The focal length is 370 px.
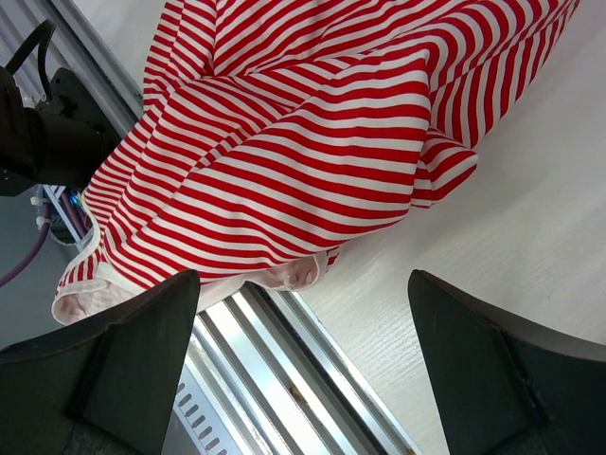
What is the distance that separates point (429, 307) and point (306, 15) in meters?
0.233

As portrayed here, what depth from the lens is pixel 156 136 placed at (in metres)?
0.263

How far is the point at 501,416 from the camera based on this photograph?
0.081 meters

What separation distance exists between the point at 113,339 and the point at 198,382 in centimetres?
26.3

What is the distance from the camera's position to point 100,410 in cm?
8.0

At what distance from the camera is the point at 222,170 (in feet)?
0.698

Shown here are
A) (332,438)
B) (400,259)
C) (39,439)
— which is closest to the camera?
(39,439)

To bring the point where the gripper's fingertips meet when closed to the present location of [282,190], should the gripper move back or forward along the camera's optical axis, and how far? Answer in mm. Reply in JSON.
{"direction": "forward", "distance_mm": 48}

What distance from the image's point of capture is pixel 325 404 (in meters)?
0.273

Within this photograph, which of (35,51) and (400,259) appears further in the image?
(35,51)

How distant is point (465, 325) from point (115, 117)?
36.9 centimetres

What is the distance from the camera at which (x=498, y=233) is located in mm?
226

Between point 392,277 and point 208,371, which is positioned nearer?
point 392,277

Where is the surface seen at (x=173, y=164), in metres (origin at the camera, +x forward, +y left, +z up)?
(0.265, 0.095, 0.048)

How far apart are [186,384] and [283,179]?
0.746 ft

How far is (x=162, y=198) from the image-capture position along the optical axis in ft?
0.889

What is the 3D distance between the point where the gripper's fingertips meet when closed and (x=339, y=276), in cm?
12.2

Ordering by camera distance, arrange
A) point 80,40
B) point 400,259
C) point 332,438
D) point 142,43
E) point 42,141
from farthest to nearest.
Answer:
1. point 80,40
2. point 142,43
3. point 42,141
4. point 332,438
5. point 400,259

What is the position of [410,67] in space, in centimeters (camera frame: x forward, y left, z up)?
(17.0, -4.8, 7.6)

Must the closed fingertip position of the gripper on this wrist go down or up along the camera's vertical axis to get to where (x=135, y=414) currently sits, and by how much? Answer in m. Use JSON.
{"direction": "down", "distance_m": 0.029}

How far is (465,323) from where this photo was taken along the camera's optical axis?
0.324 feet

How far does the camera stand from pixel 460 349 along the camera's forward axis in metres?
0.102

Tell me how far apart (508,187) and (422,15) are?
4.91 inches

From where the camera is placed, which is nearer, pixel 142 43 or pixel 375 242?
pixel 375 242

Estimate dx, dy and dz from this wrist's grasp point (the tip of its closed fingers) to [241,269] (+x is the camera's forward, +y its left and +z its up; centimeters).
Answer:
(7.6, 3.8, -0.4)

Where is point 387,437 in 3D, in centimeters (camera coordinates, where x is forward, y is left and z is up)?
(25.7, -5.6, -14.3)
